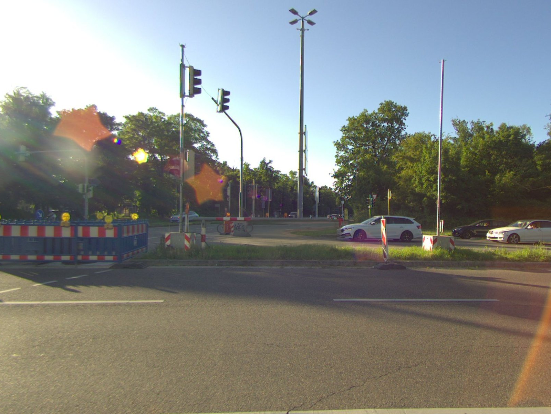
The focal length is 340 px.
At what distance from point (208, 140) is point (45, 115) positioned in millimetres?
30833

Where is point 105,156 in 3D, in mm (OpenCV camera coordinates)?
(-25148, -7233, 52387)

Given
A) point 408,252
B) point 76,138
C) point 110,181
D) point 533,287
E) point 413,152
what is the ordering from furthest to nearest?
point 110,181 > point 76,138 > point 413,152 > point 408,252 > point 533,287

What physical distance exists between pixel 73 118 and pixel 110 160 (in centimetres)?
724

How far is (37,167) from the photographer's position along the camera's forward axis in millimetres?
44221

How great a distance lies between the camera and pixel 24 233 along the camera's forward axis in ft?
28.9

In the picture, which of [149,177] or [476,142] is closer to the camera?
[476,142]

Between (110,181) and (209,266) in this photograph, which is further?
(110,181)

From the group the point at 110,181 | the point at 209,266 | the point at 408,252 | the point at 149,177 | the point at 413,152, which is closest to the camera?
the point at 209,266

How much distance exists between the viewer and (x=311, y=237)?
10.2 m

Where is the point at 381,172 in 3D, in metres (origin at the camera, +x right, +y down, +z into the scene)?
(15.93, -4.98, 50.09)

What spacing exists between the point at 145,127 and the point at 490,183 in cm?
5324

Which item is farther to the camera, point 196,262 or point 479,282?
point 196,262

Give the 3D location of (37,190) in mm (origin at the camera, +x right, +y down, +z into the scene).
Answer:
(-29297, -1924, 44020)

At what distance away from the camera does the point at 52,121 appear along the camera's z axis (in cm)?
5401

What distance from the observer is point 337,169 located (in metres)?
58.7

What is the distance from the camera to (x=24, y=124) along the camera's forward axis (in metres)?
45.9

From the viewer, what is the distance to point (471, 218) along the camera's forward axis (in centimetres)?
3266

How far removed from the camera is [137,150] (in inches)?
2373

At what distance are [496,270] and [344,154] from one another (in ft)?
163

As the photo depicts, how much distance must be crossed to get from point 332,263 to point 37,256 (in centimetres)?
759

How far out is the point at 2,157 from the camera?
42.8 m

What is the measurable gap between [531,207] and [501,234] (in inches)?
815
